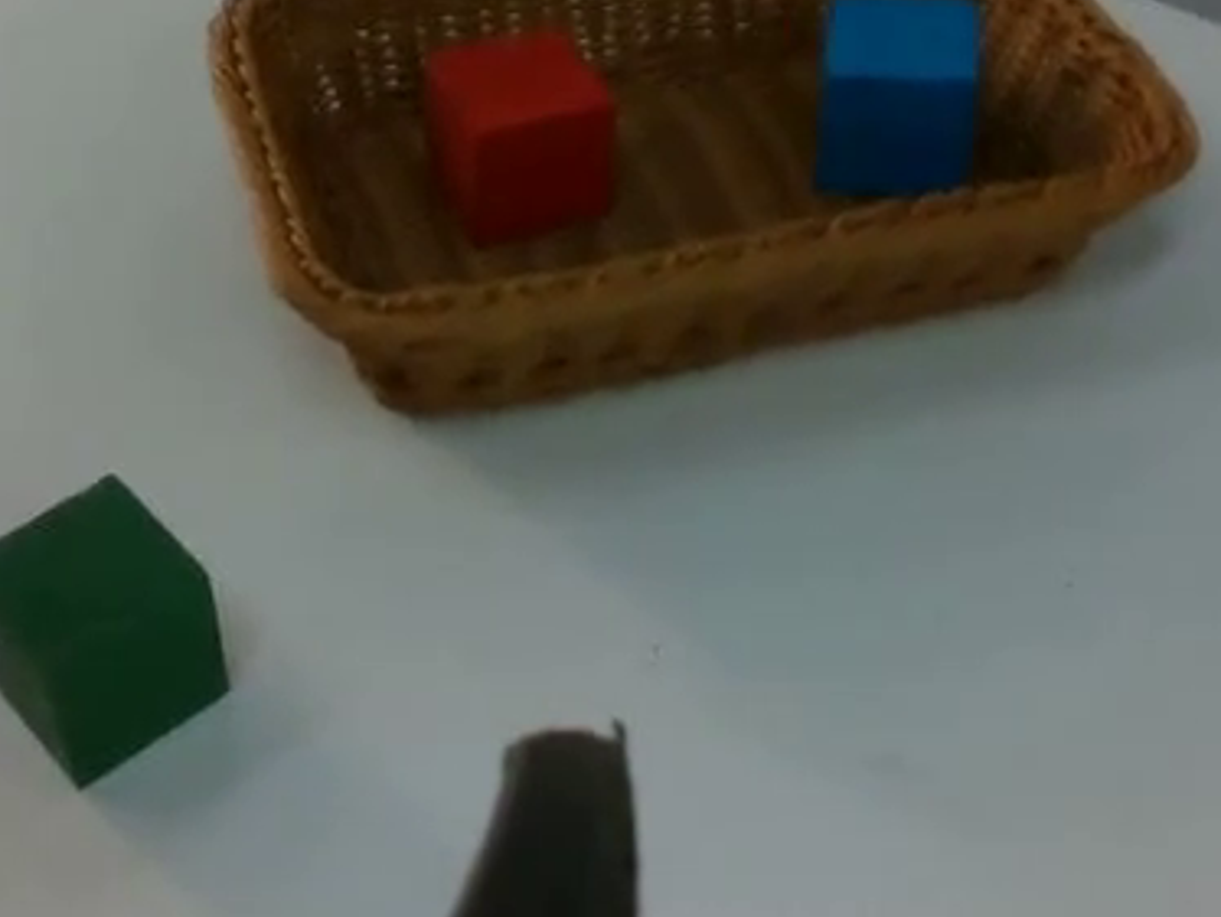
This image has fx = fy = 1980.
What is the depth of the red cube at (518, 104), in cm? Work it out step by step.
Physical size ~ 6.7 cm
Opposite edges: (507, 36), (540, 232)
Size in pixels = sqrt((540 - 507)**2 + (232 - 36)**2) = 199 px
Depth = focal length * physical size / size in pixels = 1980 * 6.7 / 199 = 66.7 cm
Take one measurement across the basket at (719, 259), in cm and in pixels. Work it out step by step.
Physical size ~ 29.2 cm
Opposite edges: (257, 214), (1147, 57)
Size in pixels = sqrt((1147 - 257)**2 + (214 - 57)**2) = 904 px
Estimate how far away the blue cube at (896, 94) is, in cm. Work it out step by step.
Physical size ~ 5.0 cm
Opposite edges: (821, 94), (977, 94)
Size in pixels = 977 - 821 = 156 px
Depth = focal length * physical size / size in pixels = 1980 * 5.0 / 156 = 63.5 cm
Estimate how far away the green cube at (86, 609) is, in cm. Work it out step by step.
Physical size ~ 6.7 cm
Opposite edges: (30, 524), (167, 730)
Size in pixels = sqrt((167 - 30)**2 + (730 - 524)**2) = 247 px
Depth = focal length * physical size / size in pixels = 1980 * 6.7 / 247 = 53.7 cm
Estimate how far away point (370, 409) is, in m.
0.629
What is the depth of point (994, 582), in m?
0.572
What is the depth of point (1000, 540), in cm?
58.3
